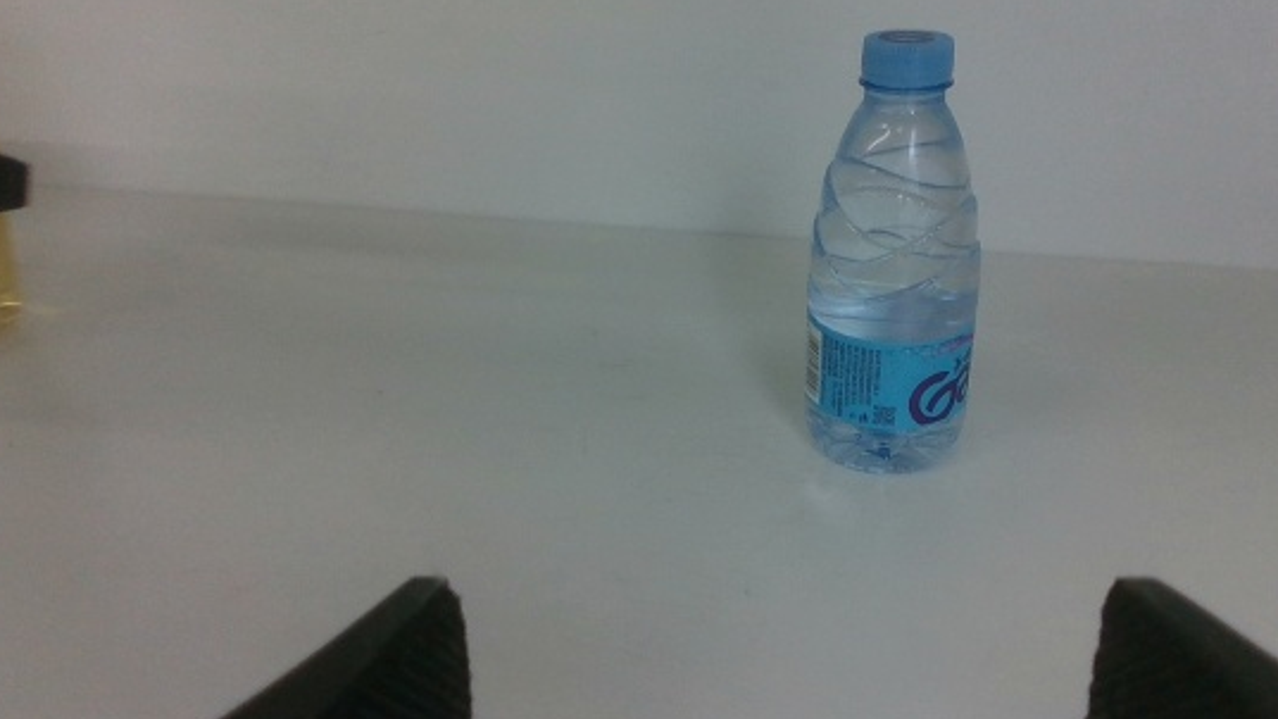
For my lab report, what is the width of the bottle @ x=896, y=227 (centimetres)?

6.3

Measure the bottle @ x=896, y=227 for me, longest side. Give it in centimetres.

16.7

